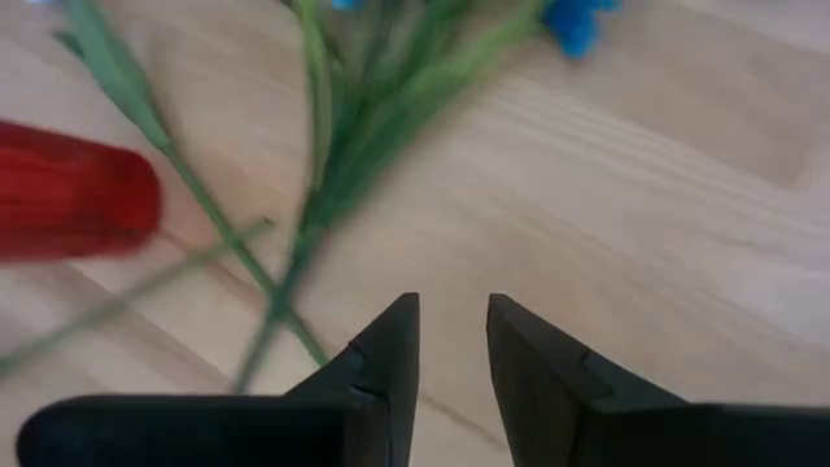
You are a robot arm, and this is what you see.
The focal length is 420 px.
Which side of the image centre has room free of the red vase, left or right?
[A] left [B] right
[B] right
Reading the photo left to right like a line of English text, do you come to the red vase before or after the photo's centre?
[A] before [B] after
[A] before
